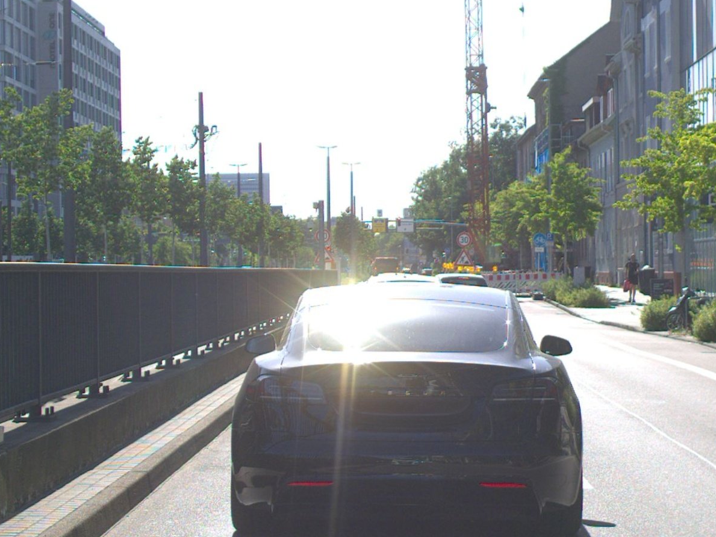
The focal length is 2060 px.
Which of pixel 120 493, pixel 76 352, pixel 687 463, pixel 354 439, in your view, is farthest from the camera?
pixel 687 463

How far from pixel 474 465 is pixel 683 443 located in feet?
27.3

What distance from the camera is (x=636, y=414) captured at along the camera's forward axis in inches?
843

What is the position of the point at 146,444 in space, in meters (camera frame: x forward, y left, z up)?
(16.03, 1.63, -1.35)

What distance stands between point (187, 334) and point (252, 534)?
9.61m

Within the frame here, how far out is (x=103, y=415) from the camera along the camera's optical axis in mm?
14113

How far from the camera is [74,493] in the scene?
41.3ft

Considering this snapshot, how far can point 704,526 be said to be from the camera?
488 inches

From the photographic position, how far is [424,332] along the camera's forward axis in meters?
11.0

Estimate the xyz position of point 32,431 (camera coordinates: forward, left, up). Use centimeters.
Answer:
(1277, 200, -100)

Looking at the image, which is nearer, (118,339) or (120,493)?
(120,493)

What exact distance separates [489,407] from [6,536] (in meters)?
2.55

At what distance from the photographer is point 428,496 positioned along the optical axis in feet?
33.5

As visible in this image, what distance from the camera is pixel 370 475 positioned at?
407 inches

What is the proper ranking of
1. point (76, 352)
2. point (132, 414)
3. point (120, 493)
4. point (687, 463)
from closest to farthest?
point (120, 493) < point (76, 352) < point (132, 414) < point (687, 463)

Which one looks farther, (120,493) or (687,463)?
(687,463)

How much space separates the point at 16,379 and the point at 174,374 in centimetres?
684

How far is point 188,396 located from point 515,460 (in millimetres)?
8953

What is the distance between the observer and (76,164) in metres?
54.6

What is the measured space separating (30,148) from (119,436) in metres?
31.8

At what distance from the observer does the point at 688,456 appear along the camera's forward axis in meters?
17.1

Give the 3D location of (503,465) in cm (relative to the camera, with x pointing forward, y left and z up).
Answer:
(1043, -74, -99)

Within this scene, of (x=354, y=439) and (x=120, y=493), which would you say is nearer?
(x=354, y=439)
